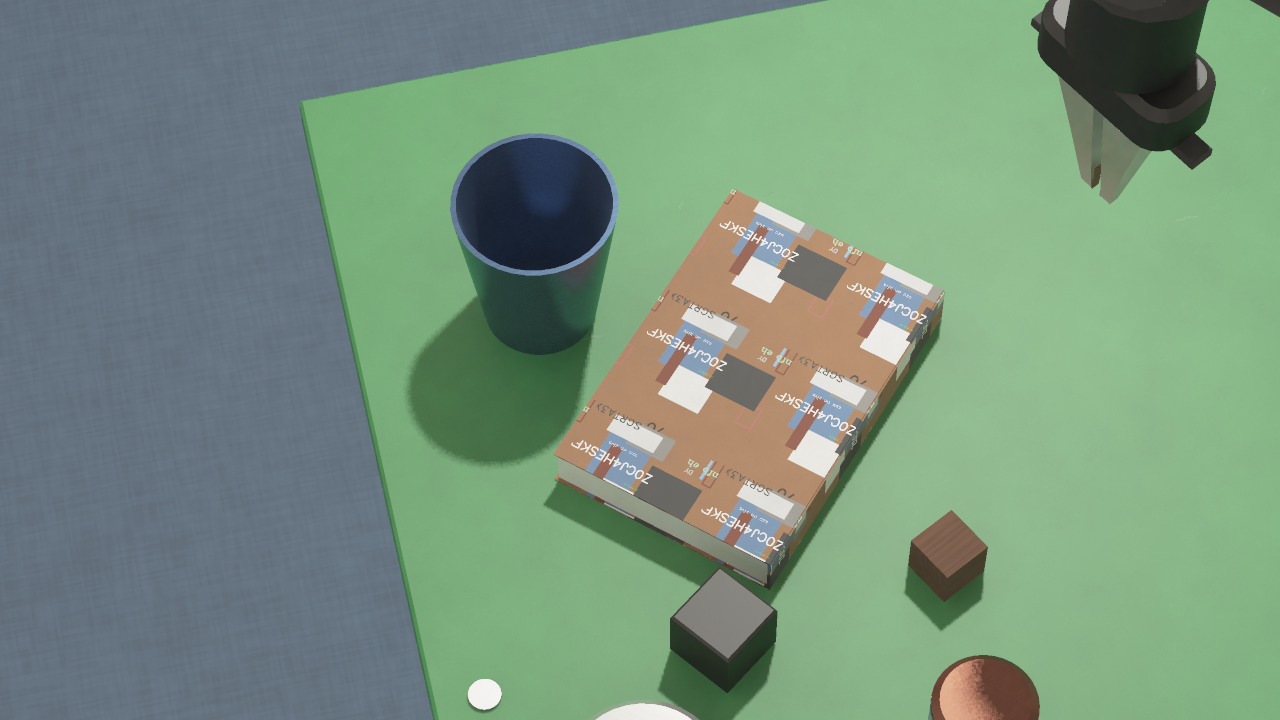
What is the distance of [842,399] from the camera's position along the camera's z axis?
2008 mm

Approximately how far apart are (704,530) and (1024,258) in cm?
26.2

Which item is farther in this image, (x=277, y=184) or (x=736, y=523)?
(x=277, y=184)

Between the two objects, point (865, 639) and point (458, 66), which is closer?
point (865, 639)

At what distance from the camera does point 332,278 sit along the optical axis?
115.62 inches

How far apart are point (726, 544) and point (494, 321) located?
186 mm

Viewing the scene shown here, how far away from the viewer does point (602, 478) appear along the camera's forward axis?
1.985 meters

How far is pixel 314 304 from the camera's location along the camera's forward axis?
2.925m

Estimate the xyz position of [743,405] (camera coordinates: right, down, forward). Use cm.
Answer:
(5.6, 2.5, 200.6)

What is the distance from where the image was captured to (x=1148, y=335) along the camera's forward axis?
2.060 meters

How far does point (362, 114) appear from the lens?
2.139m

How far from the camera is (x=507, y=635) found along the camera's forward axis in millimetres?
1970

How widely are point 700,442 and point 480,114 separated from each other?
0.266 metres

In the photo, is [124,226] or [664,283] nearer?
[664,283]

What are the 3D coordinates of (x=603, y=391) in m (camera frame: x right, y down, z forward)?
(-0.020, 0.017, 2.012)

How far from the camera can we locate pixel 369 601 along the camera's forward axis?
2793mm

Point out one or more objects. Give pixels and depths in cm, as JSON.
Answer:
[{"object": "book", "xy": [749, 387], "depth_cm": 201.2}, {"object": "coin", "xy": [484, 694], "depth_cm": 195.1}]

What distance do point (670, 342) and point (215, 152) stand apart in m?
1.048
